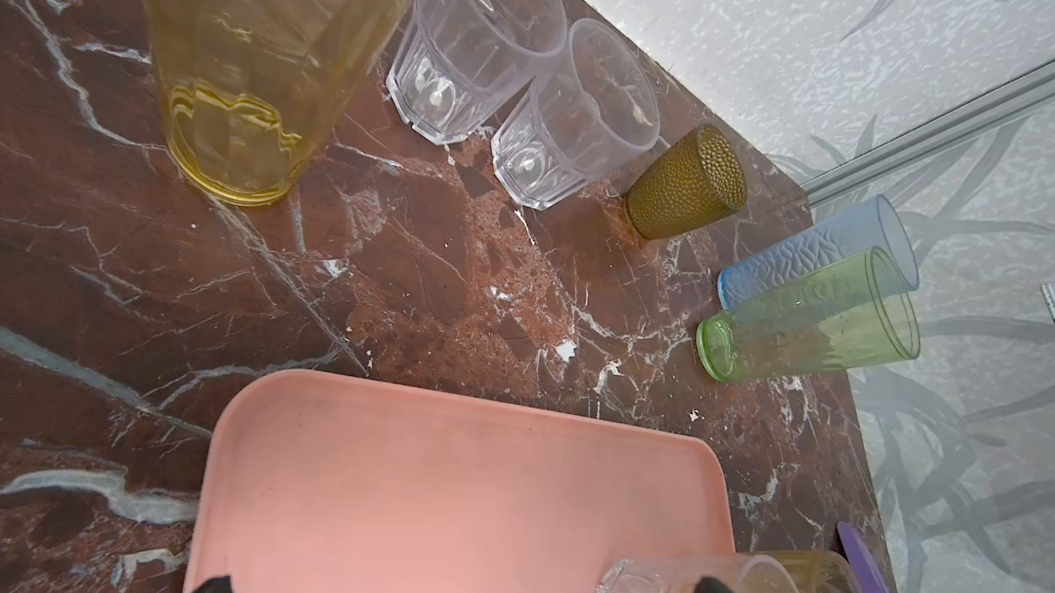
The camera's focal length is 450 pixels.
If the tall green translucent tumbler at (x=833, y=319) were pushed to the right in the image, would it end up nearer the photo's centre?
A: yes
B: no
B
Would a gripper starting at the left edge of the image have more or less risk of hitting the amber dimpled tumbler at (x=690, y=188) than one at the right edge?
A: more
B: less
B
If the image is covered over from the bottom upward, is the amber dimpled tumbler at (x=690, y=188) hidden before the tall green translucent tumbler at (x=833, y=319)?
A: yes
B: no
B
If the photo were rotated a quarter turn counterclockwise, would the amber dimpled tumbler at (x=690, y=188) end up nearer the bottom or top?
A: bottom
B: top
B
